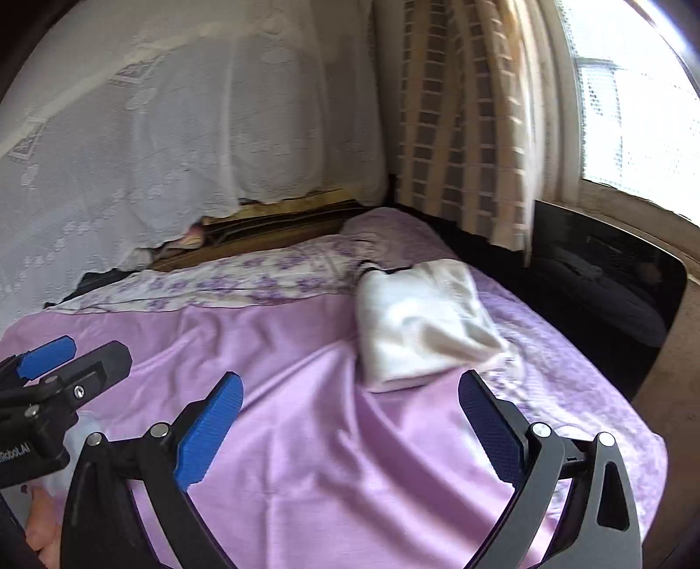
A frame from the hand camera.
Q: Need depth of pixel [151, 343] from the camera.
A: The camera is 34.9cm from pixel [151, 343].
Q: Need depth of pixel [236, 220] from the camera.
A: The camera is 65.6cm from pixel [236, 220].
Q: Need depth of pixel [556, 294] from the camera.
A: The camera is 49.0cm from pixel [556, 294].
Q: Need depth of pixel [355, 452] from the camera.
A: The camera is 21.2cm from pixel [355, 452].
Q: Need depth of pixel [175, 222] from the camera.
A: The camera is 57.0cm from pixel [175, 222].
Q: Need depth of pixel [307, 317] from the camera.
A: The camera is 40.3cm from pixel [307, 317].
